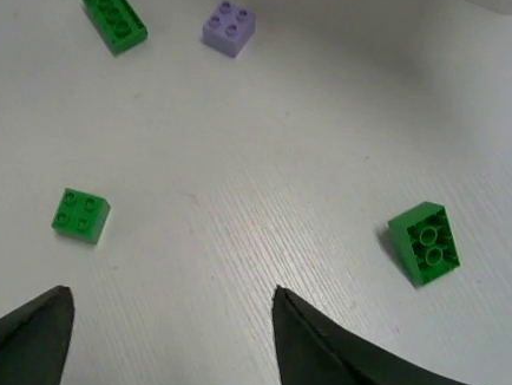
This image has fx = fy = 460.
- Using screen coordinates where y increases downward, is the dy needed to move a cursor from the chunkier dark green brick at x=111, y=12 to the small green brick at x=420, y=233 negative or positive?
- Positive
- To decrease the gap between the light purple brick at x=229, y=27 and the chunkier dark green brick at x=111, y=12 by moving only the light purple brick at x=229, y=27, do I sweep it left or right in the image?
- Left
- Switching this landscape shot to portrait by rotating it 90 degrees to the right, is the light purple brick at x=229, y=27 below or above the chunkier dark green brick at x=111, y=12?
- Below
